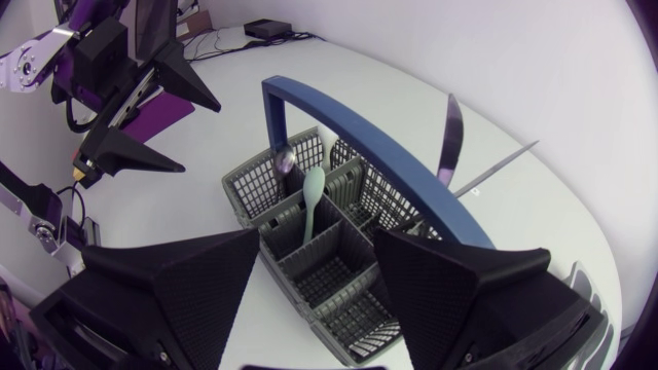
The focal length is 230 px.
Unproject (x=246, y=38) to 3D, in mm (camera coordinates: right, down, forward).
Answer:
(-334, -614, 901)

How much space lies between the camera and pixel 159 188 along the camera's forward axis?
37.0cm

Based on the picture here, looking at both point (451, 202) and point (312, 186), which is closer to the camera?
point (451, 202)

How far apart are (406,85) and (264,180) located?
49.1 centimetres

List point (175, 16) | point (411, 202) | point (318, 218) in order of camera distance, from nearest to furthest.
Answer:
point (411, 202) → point (318, 218) → point (175, 16)

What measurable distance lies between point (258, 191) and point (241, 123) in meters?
0.261

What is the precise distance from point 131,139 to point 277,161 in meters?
0.149

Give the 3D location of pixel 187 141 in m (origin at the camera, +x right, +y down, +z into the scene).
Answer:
(-0.289, -0.070, 0.451)

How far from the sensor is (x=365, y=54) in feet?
2.335

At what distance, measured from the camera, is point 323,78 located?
59.2cm

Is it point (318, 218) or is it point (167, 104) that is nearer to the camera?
point (318, 218)

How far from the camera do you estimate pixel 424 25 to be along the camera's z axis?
49.0cm

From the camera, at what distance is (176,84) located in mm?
188

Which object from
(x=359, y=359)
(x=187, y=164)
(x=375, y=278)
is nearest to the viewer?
(x=359, y=359)

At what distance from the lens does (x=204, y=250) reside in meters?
0.060

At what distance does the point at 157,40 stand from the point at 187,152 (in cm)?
61.1

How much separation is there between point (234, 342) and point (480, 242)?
0.926 ft

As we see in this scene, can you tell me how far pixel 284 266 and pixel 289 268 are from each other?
0.042 feet

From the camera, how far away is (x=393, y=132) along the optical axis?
1.467 feet

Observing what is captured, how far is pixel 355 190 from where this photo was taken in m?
0.287

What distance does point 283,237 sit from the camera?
9.66 inches

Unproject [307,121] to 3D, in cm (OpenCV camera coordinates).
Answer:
(-2.4, -10.5, 47.1)

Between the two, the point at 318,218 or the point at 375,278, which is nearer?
the point at 375,278
